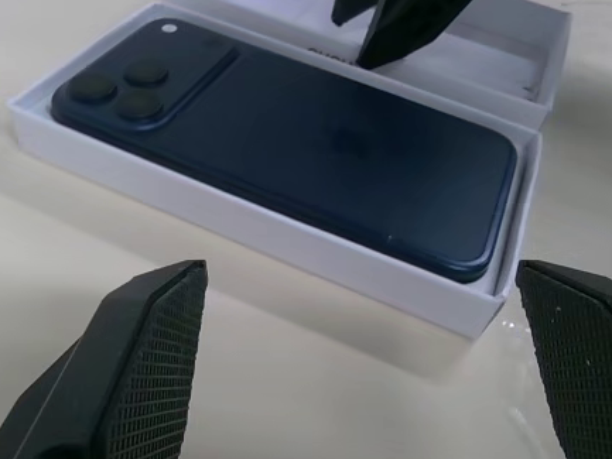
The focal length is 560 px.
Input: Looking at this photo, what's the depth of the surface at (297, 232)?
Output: 166 mm
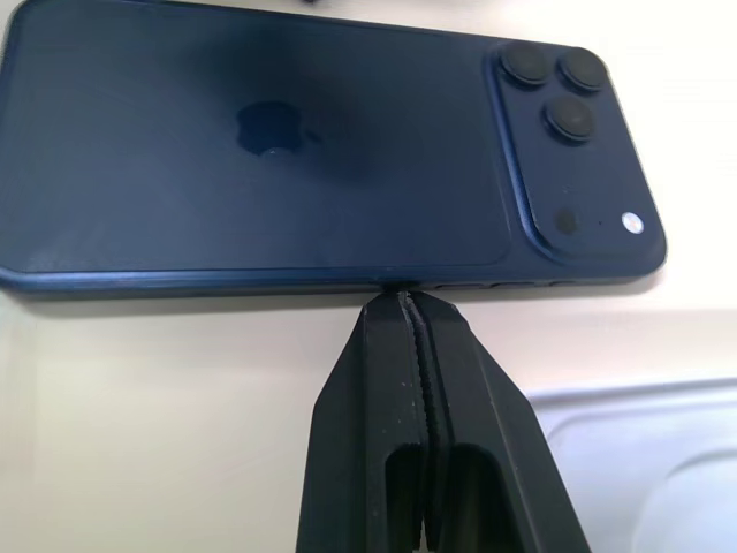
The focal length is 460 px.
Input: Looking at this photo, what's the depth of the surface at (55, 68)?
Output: 92 mm
